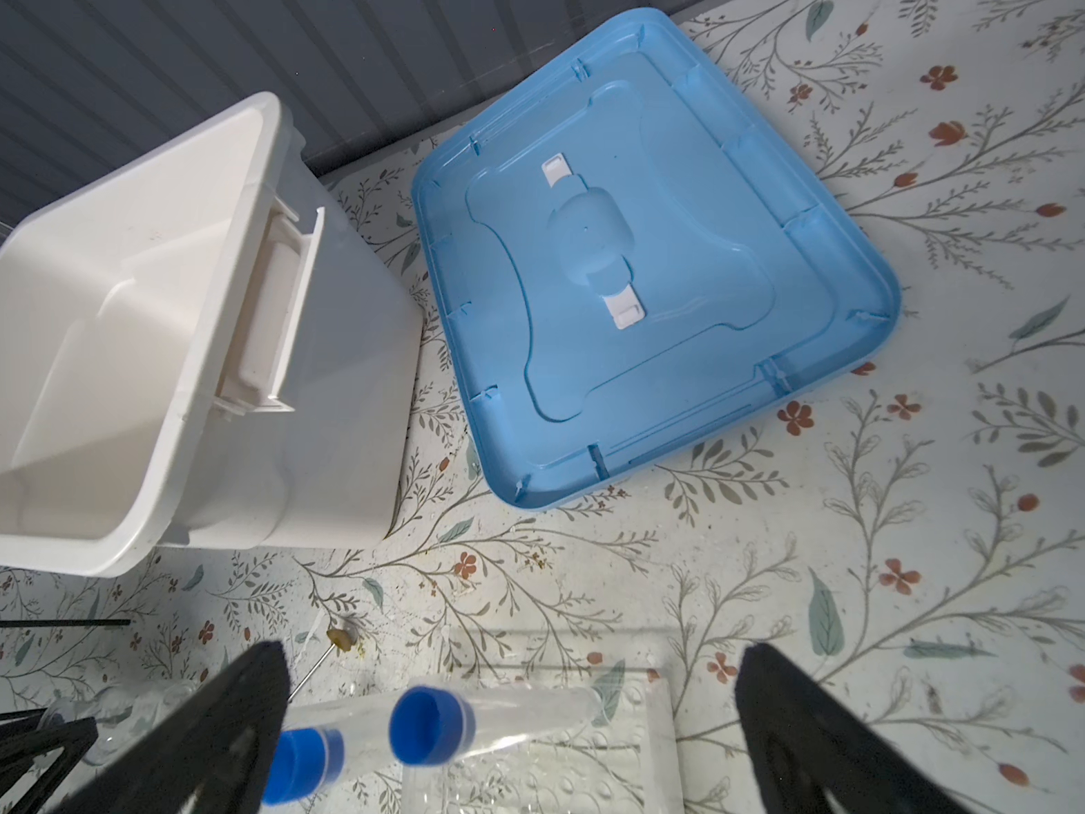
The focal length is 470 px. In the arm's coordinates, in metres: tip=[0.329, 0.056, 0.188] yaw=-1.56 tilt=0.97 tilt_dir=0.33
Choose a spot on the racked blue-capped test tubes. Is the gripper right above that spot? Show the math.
Racked blue-capped test tubes: at (431, 724)
Where the gripper would land: (647, 646)
Gap right in the image ≈ -0.028 m
Gap up in the image ≈ -0.013 m
Image right, in the arm's axes = (cos(yaw), sin(yaw)) = (cos(-1.56), sin(-1.56)) = (0.011, -1.000)
Image up, in the arm's axes = (-sin(yaw), cos(yaw)) = (1.000, 0.011)
Move = gap right * image right + gap up * image up = -0.028 * (0.011, -1.000) + (-0.013) * (1.000, 0.011) = (-0.013, 0.028) m
Goal = tip + move = (0.329, 0.056) + (-0.013, 0.028) = (0.316, 0.084) m
Distance to move = sqrt((-0.013)^2 + 0.028^2) = 0.031 m
Lined up (within 0.02 m)? 0.031 >= 0.02, so no
